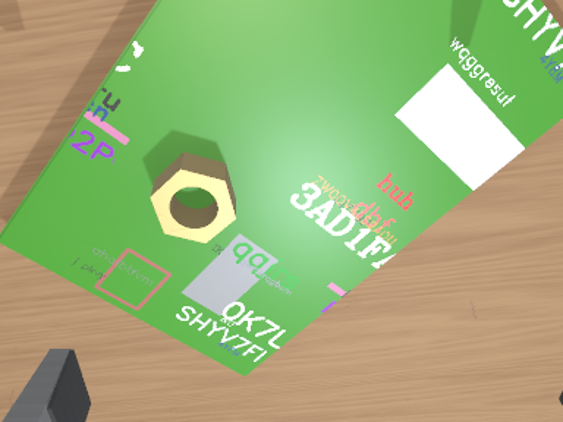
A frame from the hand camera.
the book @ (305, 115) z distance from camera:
17 centimeters
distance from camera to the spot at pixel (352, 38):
16 centimeters
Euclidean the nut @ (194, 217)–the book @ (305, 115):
5 centimeters
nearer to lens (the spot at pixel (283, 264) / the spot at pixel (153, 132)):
the spot at pixel (153, 132)
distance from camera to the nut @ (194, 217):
18 centimeters
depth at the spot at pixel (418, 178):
19 centimeters
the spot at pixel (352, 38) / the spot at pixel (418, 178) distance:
6 centimeters
